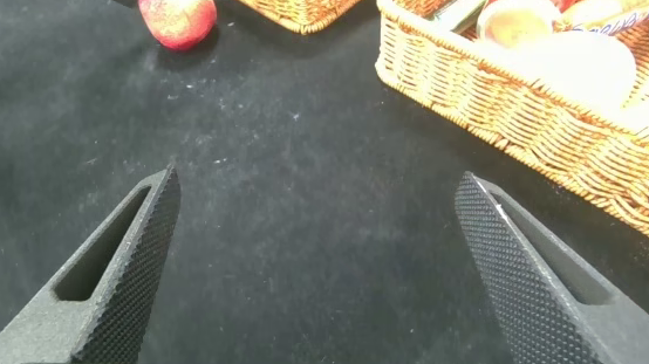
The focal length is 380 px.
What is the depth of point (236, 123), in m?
0.330
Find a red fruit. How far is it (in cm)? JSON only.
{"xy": [178, 8], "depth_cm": 34.8}
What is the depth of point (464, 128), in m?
0.285
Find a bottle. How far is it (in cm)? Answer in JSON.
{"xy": [519, 15], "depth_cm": 26.4}
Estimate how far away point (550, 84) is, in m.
0.209
